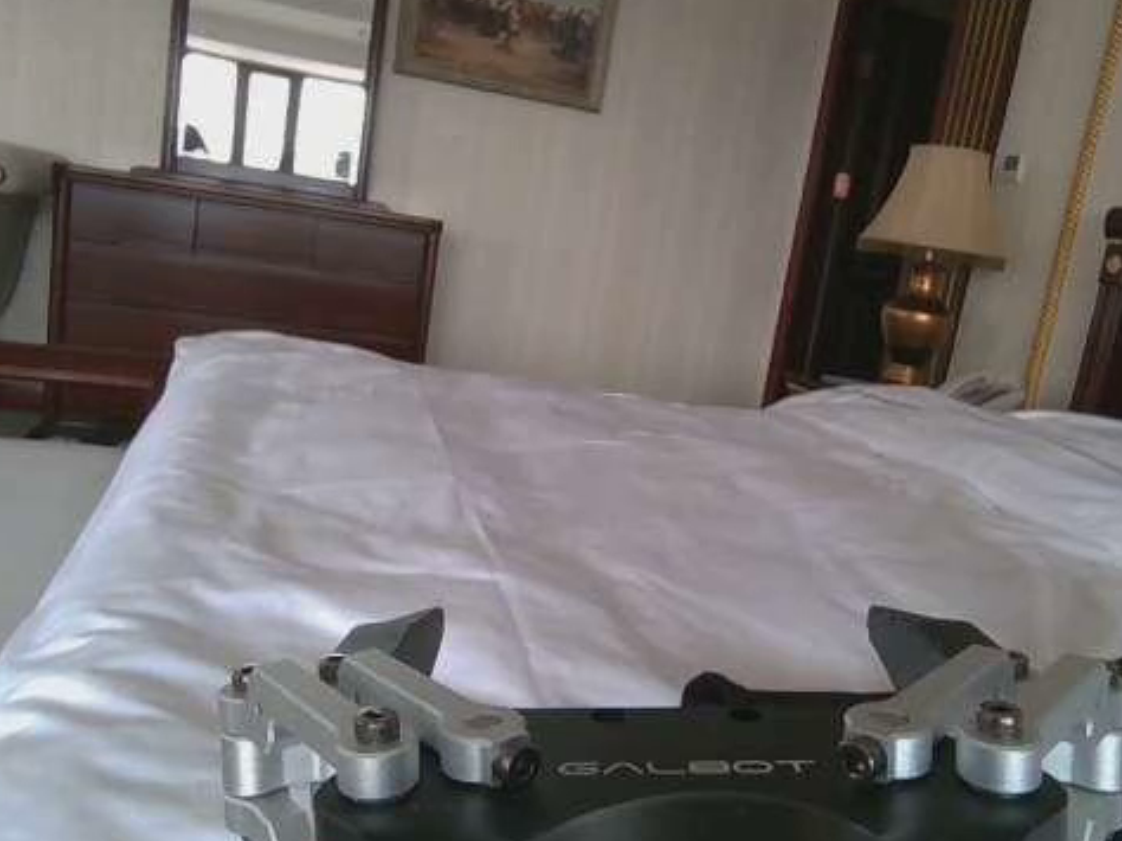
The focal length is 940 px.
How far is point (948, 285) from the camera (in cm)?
289.1
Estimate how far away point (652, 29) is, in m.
3.71
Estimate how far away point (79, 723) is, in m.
0.47
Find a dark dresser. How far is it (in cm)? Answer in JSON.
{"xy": [159, 257], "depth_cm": 290.4}
